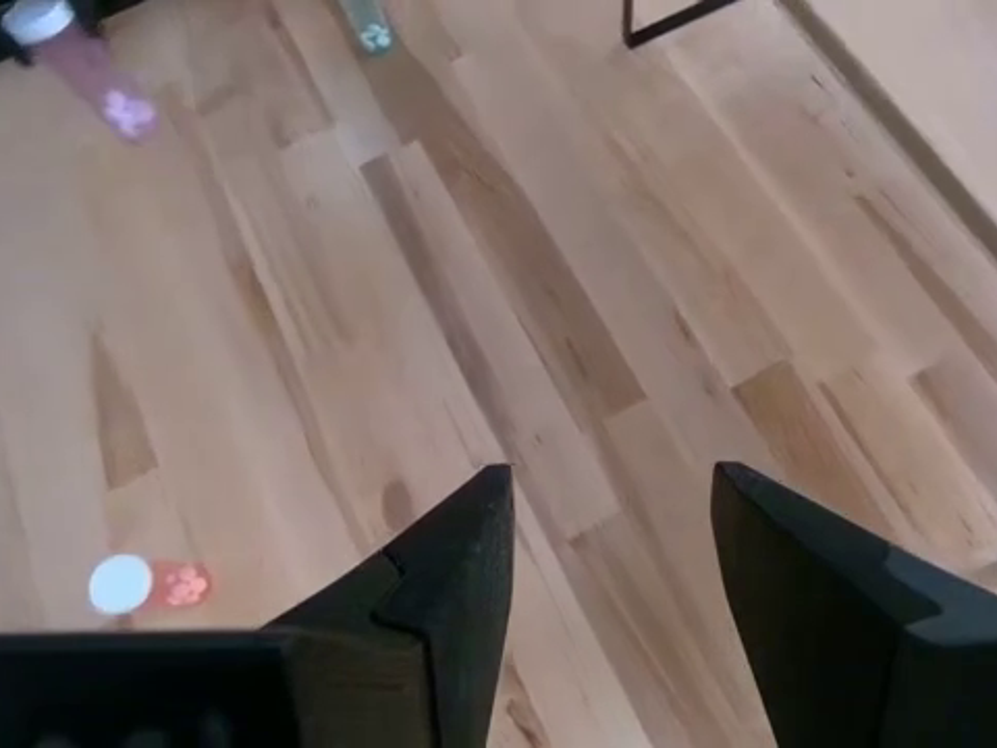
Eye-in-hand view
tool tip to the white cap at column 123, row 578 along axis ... 16.0 cm
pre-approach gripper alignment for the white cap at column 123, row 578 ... 21.4 cm to the left and 14.3 cm down
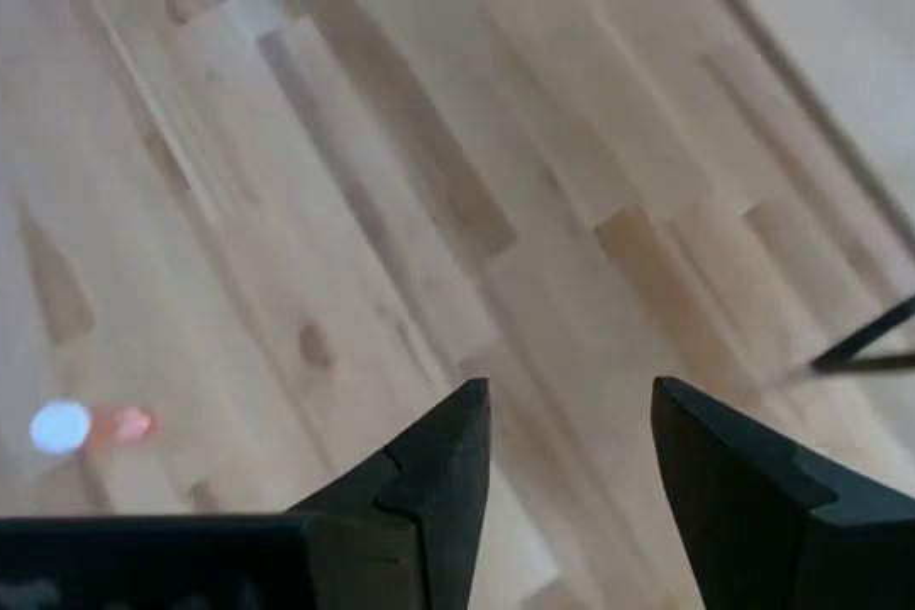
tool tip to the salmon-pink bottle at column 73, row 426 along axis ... 15.2 cm
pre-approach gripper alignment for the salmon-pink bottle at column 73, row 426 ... 25.4 cm to the left and 10.7 cm down
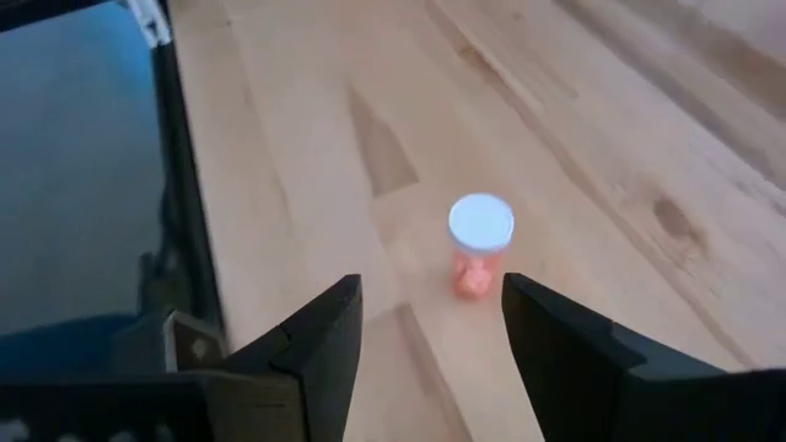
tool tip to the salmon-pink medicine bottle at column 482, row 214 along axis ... 5.7 cm
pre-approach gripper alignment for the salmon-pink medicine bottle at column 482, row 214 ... 2.3 cm to the right and 0.1 cm up
